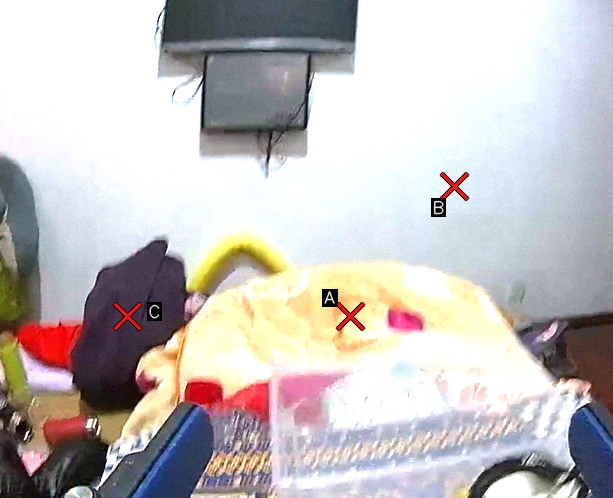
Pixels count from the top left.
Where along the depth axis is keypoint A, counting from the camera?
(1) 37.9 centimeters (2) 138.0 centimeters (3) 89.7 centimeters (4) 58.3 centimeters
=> 3
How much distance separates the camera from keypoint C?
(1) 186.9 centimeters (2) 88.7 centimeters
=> 2
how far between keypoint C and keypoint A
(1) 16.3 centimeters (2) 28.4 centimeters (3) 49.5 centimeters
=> 3
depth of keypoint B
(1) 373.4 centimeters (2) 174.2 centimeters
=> 2
